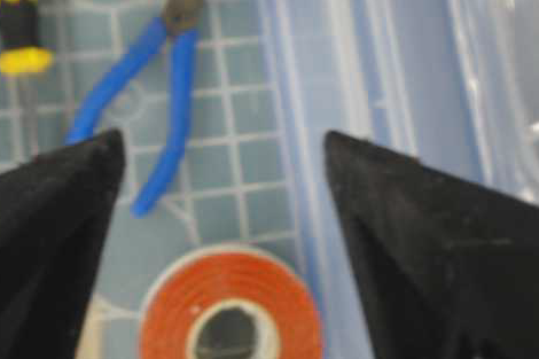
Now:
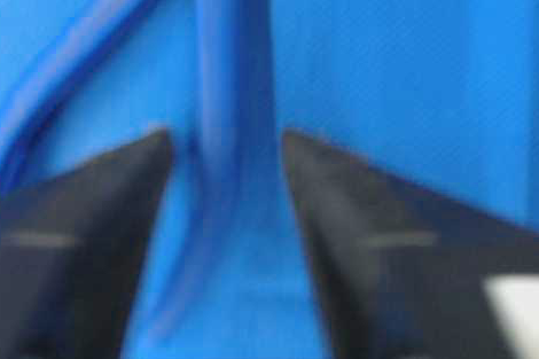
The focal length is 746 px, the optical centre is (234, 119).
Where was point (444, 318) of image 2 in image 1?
on the gripper
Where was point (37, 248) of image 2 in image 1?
on the gripper
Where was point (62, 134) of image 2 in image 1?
out of view
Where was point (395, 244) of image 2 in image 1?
on the gripper
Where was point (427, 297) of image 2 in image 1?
on the gripper
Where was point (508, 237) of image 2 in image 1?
on the gripper
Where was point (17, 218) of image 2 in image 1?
on the gripper
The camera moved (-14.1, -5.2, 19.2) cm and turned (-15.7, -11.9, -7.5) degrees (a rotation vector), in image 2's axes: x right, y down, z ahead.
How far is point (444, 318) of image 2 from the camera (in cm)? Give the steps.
Same point in image 1: it moves with the camera, so can't triangulate
Depth ~ 7.8 cm
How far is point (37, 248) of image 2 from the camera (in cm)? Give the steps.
Same point in image 1: it moves with the camera, so can't triangulate
Depth ~ 8.8 cm
